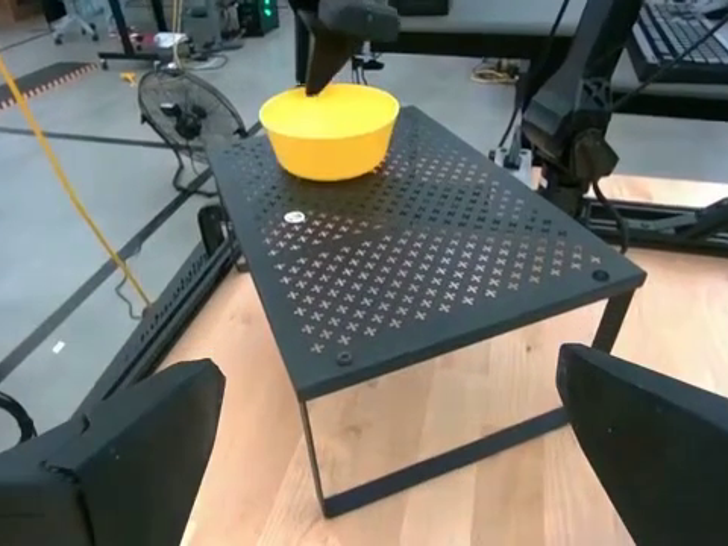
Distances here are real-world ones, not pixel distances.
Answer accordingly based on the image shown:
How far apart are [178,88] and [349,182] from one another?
2.124m

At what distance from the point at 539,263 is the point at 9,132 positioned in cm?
388.4

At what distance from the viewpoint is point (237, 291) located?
548mm

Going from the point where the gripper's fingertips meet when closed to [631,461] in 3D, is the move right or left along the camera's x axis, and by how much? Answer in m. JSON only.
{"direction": "right", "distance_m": 0.041}

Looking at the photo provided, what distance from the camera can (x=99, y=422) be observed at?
0.070 m

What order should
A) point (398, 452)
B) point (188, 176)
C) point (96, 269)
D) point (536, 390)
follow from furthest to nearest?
1. point (188, 176)
2. point (96, 269)
3. point (536, 390)
4. point (398, 452)

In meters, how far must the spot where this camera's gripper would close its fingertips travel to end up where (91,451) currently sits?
0.063

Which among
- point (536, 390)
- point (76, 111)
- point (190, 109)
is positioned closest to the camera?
point (536, 390)

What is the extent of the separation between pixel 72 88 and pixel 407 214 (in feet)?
14.461

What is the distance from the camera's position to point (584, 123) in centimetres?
53.4

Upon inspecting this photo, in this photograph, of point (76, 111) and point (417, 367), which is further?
point (76, 111)

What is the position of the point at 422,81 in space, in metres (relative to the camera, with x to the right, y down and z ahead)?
(0.407, -1.349, 3.484)

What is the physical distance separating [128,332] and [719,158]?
2777 mm

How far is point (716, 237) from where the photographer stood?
0.567 meters

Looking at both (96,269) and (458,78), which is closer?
(96,269)

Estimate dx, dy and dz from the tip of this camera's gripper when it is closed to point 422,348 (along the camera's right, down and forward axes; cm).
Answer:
(2.7, 2.1, 16.2)

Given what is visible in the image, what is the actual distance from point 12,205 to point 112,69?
2.273 m

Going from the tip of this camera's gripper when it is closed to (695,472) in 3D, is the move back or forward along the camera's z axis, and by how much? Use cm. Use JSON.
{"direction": "back", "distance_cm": 3.7}

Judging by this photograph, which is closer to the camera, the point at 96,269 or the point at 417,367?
the point at 417,367

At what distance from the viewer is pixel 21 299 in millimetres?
1840

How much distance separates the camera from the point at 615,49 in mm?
506

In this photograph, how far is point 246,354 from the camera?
474 millimetres

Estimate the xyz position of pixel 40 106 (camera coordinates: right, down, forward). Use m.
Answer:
(-2.415, -1.239, 3.528)

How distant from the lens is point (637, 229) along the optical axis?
0.578 metres

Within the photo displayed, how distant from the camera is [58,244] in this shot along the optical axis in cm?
213.1

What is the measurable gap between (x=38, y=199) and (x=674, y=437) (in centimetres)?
297.9

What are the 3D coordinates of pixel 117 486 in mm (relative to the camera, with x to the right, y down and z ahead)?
(-34, 29, 65)
